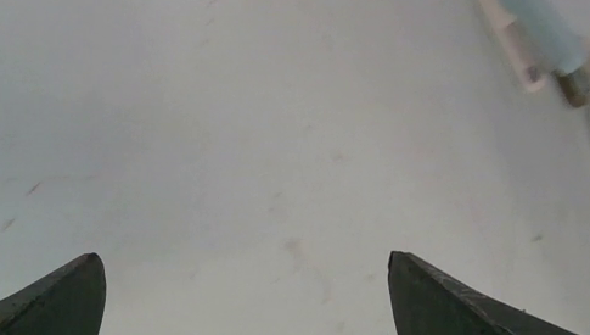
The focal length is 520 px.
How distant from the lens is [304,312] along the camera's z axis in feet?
0.920

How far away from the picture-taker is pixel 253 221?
0.280 metres

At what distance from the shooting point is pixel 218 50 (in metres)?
0.304

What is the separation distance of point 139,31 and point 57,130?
0.075 m

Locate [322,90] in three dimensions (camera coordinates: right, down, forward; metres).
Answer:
(0.017, -0.049, 0.342)

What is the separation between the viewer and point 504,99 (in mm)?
462

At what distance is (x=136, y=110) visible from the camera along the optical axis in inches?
10.30

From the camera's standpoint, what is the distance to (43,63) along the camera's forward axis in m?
0.242

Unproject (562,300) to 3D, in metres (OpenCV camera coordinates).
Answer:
(0.208, 0.104, 0.419)

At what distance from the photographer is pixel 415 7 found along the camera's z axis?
43.0cm

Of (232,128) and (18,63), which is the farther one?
(232,128)

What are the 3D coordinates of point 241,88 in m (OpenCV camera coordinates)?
(-0.032, -0.045, 0.305)

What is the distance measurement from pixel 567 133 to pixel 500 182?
13.2 cm

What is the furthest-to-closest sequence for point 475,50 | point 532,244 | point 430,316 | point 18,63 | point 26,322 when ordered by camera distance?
point 475,50, point 532,244, point 18,63, point 430,316, point 26,322

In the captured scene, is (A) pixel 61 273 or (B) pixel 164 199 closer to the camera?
(A) pixel 61 273

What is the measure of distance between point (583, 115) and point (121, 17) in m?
0.456

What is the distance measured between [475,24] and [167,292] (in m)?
0.366

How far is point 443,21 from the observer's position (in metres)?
0.446

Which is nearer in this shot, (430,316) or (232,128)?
(430,316)

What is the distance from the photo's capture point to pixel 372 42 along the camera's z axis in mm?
386

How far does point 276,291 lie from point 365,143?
12.4 centimetres

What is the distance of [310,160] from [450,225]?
4.75 inches

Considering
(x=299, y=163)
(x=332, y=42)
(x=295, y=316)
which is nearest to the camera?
(x=295, y=316)
